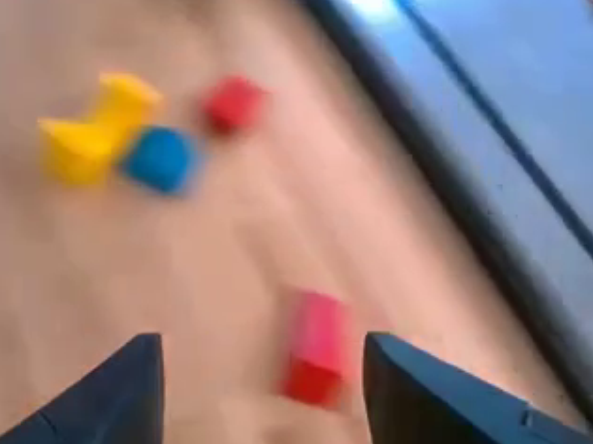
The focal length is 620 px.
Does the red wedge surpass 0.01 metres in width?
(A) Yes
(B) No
(A)
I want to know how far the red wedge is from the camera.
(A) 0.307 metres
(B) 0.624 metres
(A)
